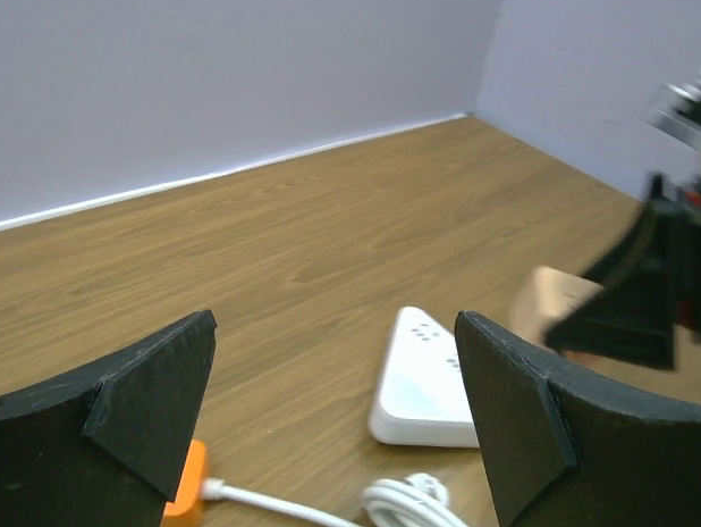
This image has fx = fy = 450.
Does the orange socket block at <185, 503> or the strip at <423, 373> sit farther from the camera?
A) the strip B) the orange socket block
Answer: A)
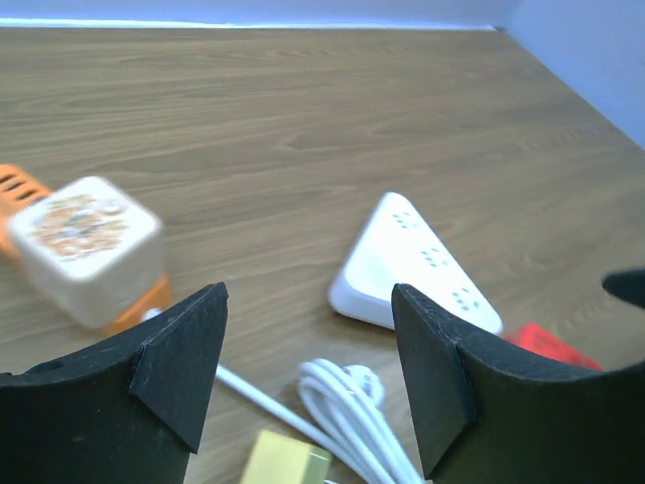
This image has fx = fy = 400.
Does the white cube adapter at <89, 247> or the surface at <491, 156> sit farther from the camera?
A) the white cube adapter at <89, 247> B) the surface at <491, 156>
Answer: B)
